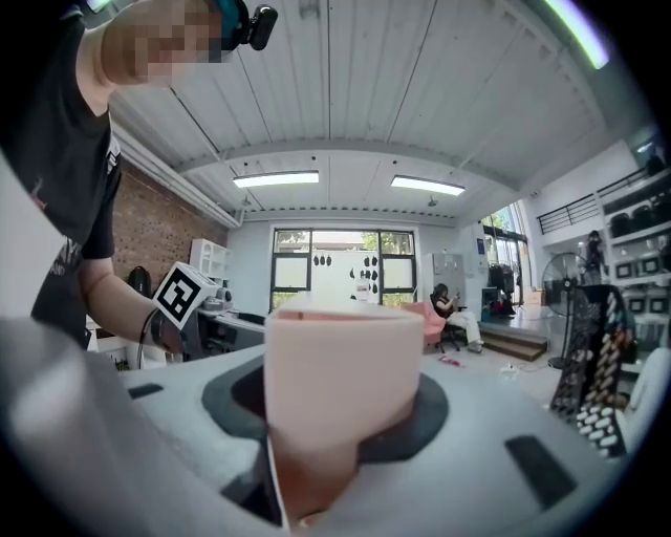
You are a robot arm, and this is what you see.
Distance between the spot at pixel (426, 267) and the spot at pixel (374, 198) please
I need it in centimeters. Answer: 187.3 centimeters
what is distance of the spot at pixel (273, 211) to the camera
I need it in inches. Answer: 136.1 inches
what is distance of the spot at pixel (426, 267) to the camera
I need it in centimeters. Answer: 317.0 centimeters
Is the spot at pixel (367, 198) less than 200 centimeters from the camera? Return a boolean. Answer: False
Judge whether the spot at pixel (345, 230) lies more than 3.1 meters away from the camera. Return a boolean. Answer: True
